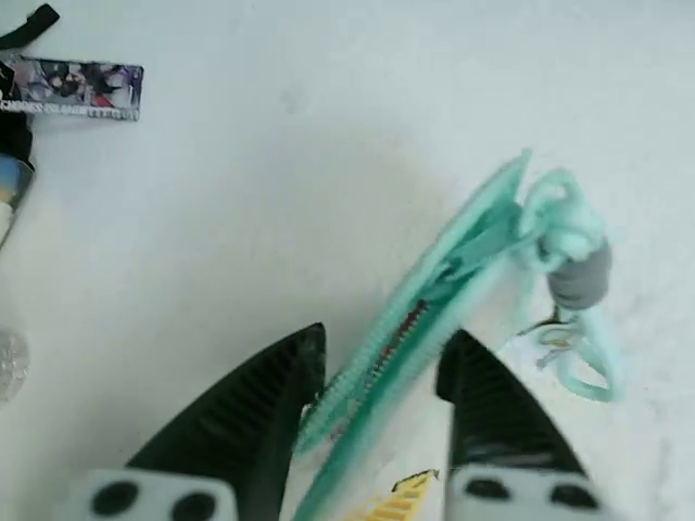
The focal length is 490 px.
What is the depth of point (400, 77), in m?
0.34
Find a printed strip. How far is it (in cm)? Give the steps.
Position in the image: (72, 87)
Opposite edges: (67, 114), (72, 61)
Apparent span = √((72 - 67)² + (114 - 61)²) = 53 px
Physical span ≈ 4.4 cm
Depth = focal length × physical span / apparent span = 490 × 4.4 / 53 = 40.7 cm
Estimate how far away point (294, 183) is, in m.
0.35
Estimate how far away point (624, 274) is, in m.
0.29
